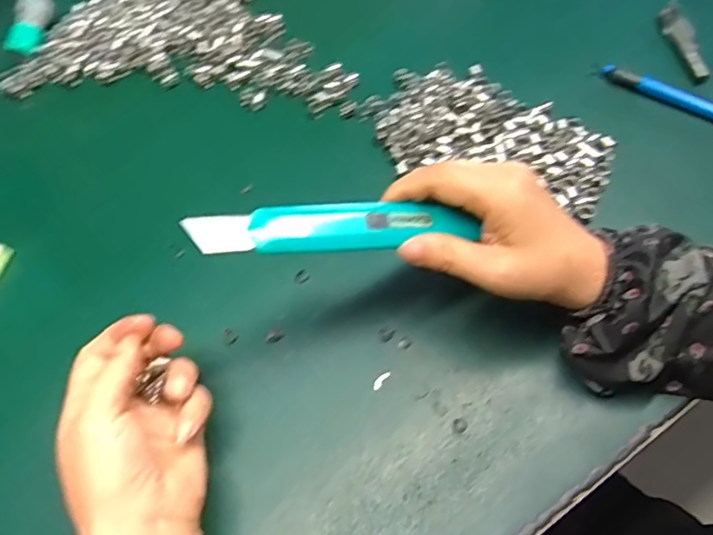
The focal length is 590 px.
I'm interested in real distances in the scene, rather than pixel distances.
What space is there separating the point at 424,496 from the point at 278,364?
0.401ft

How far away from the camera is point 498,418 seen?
34.5cm

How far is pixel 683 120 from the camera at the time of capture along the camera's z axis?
0.44 meters

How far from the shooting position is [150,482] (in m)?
0.28

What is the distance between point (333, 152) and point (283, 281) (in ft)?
0.37

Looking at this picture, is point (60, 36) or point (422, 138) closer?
point (422, 138)

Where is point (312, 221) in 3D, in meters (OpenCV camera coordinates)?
(-0.022, -0.023, 0.297)

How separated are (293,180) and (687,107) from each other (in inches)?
11.91

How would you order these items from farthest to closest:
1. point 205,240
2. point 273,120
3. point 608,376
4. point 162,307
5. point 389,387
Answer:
point 273,120 > point 162,307 > point 389,387 > point 608,376 > point 205,240

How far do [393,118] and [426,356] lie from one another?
0.607ft

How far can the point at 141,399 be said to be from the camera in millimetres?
327

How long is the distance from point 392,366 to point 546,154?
19.1 cm

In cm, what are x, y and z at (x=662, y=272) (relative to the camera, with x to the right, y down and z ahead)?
(16.2, 0.3, 30.3)

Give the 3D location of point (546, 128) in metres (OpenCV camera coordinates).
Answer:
(0.142, -0.103, 0.430)

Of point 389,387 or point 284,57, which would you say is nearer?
point 389,387

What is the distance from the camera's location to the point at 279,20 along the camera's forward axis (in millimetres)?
507

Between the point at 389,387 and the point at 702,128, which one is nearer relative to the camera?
the point at 389,387

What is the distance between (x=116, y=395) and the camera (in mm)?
288

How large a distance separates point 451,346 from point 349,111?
0.667 feet

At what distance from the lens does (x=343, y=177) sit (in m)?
0.44

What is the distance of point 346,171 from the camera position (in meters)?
0.44

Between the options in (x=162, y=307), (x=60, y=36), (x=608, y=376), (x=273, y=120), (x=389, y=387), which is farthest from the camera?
(x=60, y=36)

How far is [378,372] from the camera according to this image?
363 mm
